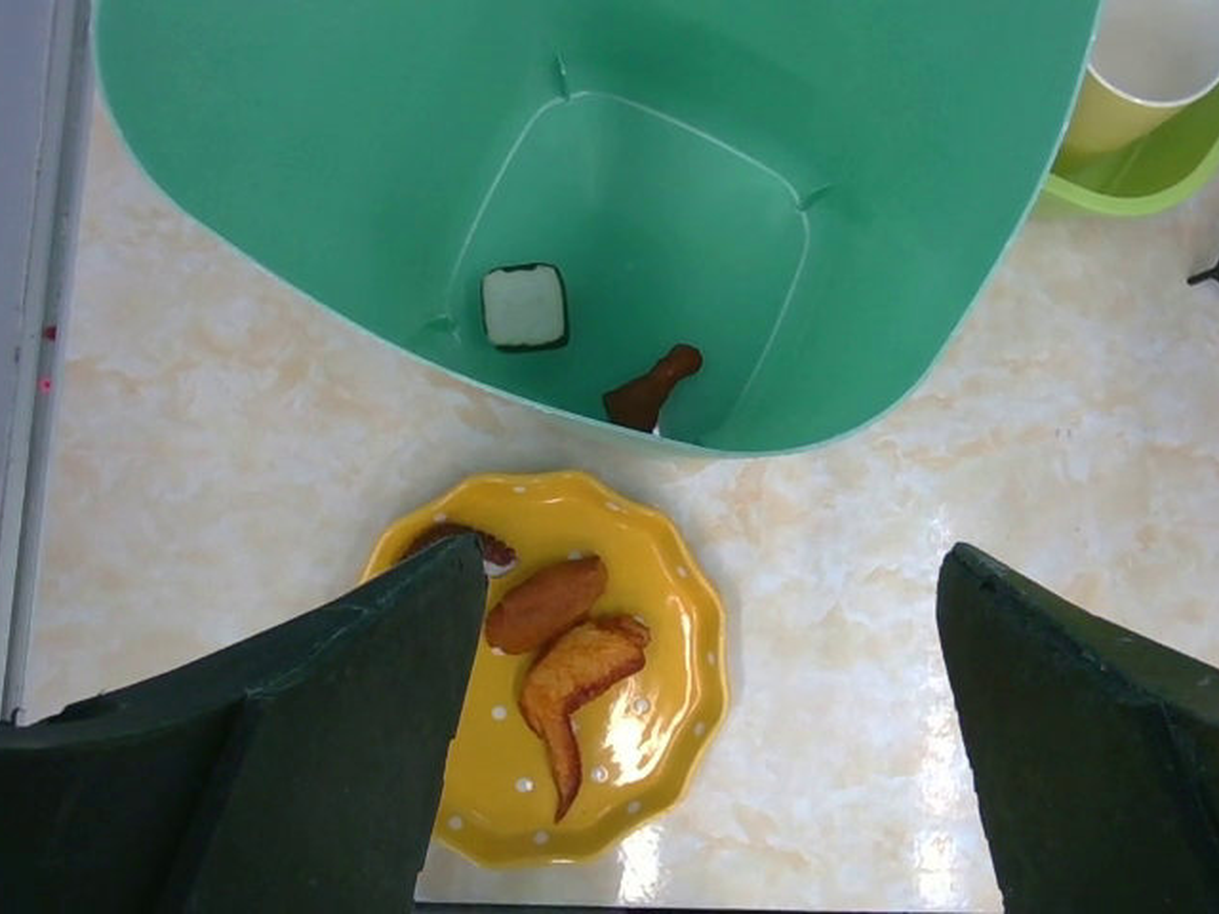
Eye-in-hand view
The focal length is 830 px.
Q1. Someone faces the lens and wants the yellow cup. Starting from the small white cube near <524, 290>, which way should they reach, their right or left?
A1. left

Q2. Always grabbing the leftmost remaining item in view, which of the yellow cup or the small white cube near <524, 290> gets picked second?
A2. the yellow cup

